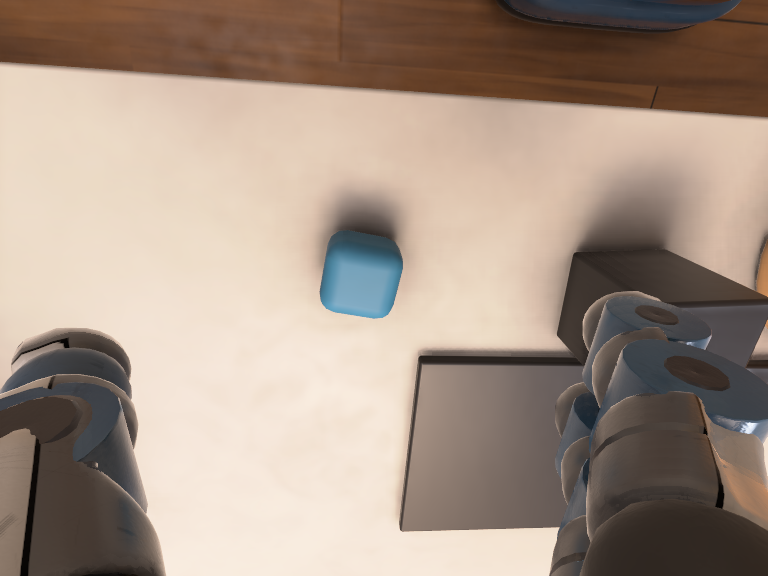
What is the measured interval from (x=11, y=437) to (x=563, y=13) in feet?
2.942

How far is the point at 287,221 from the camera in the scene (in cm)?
18.5

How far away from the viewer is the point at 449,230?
0.632ft

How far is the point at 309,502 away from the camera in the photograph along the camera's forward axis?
265 millimetres

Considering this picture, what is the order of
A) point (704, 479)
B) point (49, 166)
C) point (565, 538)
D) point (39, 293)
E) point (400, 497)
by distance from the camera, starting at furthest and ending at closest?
point (400, 497), point (39, 293), point (49, 166), point (565, 538), point (704, 479)

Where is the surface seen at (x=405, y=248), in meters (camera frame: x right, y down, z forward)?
(0.010, -0.019, 0.195)

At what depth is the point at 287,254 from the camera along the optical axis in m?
0.192

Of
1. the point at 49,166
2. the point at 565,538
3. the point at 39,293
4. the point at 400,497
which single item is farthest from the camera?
the point at 400,497

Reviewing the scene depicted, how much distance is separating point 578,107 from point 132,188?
0.198 meters

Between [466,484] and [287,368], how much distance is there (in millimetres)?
139

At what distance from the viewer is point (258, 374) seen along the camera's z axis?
22.0cm

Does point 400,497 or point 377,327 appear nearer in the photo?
point 377,327

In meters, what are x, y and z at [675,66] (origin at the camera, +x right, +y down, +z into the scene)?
(0.628, -0.477, 0.859)

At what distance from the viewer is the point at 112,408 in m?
0.072

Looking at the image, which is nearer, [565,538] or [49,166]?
[565,538]

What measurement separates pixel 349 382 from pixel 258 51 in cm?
80.7

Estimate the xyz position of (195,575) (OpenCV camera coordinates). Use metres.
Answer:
(-0.136, 0.208, 0.288)

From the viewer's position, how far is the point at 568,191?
0.189 m

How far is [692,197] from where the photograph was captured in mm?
194

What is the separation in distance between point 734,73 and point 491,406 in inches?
43.13

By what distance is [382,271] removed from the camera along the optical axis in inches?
6.56

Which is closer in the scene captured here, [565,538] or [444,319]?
[565,538]

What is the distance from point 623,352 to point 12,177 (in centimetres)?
23.1
